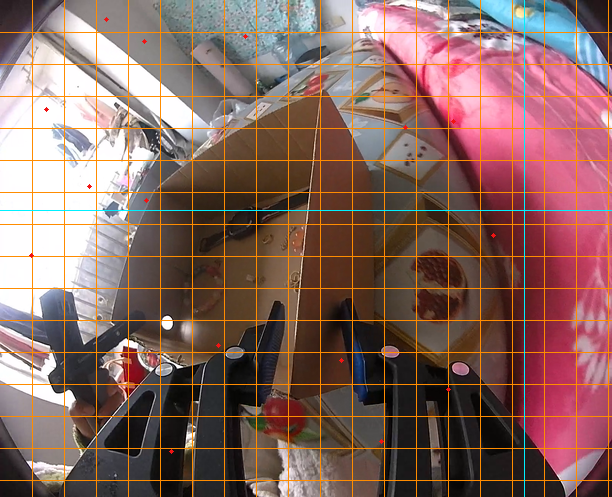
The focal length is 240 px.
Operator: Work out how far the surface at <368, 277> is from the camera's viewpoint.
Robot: I'd say 18.7 cm.
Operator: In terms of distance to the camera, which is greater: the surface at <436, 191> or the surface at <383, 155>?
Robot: It's the surface at <383, 155>.
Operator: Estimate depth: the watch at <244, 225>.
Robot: Around 29.2 cm.
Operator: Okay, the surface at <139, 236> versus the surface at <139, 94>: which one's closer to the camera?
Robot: The surface at <139, 236> sits closer.
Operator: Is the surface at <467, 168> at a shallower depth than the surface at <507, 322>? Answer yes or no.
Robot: No.
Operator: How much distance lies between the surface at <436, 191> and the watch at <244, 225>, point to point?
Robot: Around 22.8 cm, point to point.
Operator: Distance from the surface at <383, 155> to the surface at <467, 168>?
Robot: ~10.6 cm
